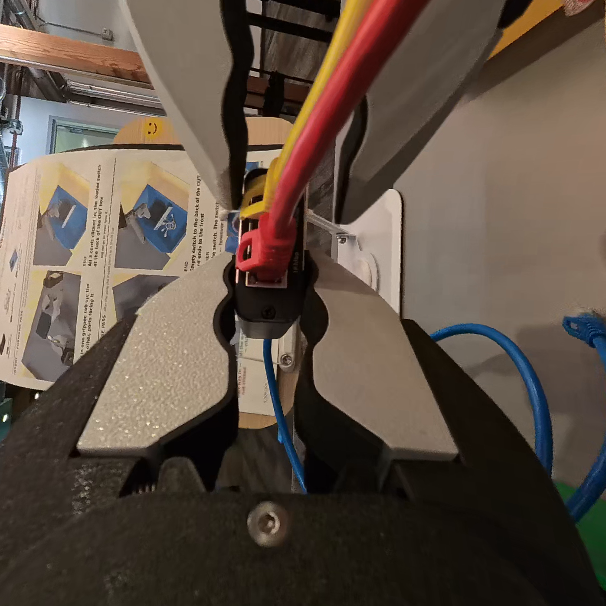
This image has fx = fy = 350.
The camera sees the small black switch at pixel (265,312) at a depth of 0.109 m.
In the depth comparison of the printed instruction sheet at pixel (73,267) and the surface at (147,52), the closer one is the surface at (147,52).
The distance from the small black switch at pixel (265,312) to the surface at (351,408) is 0.046 m.
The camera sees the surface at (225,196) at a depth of 0.100 m.
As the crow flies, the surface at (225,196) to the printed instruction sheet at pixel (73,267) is 0.372 m.
